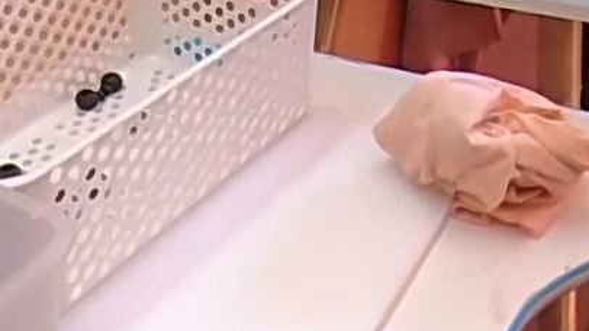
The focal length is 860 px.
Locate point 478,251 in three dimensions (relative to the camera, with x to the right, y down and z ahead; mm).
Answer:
(117, 55, 550)

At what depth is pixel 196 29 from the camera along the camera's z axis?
0.72m

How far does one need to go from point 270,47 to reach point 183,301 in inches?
7.42

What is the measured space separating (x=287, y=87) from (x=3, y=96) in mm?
214

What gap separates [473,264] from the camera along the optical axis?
1.772 ft

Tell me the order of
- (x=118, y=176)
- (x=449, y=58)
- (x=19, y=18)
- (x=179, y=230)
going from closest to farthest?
(x=118, y=176)
(x=179, y=230)
(x=19, y=18)
(x=449, y=58)

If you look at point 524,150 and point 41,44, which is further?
point 41,44

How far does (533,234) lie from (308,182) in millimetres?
155

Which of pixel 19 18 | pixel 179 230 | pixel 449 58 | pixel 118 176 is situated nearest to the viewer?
pixel 118 176

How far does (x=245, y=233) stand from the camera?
57.2 cm

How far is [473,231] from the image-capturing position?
1.859ft

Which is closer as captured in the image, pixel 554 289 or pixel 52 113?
pixel 554 289

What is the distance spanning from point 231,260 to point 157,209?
0.06m

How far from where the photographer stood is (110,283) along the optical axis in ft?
1.70

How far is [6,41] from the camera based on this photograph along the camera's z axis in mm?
634

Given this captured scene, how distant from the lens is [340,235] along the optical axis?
574mm

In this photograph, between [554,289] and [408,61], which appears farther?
[408,61]

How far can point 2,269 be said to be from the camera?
1.317 feet

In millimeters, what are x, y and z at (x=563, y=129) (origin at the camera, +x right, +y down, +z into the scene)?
(171, -23, 548)

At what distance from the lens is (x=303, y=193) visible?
599 millimetres

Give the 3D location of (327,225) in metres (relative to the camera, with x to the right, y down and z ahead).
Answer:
(0.022, 0.040, 0.578)

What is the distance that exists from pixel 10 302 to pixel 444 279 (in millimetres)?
284

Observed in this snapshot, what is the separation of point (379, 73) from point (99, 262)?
1.080 ft
